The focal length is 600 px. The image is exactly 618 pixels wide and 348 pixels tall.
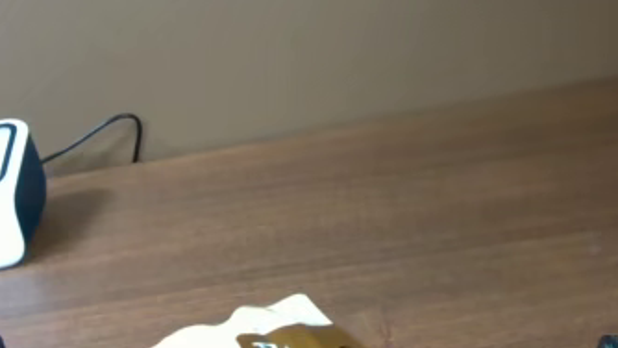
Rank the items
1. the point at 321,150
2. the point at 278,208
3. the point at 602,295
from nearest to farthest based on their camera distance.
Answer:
1. the point at 602,295
2. the point at 278,208
3. the point at 321,150

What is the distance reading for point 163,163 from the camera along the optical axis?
625 mm

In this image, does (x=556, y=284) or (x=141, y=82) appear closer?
(x=556, y=284)

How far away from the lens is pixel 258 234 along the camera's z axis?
480 millimetres

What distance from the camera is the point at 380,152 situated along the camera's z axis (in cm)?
57.3

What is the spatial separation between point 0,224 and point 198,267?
167 mm

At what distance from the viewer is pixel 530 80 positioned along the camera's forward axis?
2.097 ft

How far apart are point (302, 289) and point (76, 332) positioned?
0.155 meters

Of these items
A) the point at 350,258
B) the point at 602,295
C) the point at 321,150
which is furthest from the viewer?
the point at 321,150

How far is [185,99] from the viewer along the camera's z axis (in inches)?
24.23

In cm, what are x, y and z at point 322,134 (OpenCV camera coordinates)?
(1.4, -4.2, 62.6)

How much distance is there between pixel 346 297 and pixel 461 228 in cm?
10.8

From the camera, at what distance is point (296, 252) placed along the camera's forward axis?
0.449 metres

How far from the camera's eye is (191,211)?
526mm

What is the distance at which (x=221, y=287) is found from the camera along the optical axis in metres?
0.426

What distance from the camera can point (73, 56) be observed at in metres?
0.585

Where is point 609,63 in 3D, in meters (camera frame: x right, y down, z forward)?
(0.322, -0.118, 0.639)

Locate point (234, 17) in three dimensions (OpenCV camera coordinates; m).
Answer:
(-0.074, -0.154, 0.581)

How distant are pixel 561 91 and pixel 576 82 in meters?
0.029

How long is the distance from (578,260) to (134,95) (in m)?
0.435

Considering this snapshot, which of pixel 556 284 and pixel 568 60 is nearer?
pixel 556 284

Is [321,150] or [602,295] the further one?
[321,150]

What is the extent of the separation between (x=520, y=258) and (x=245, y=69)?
1.082 feet
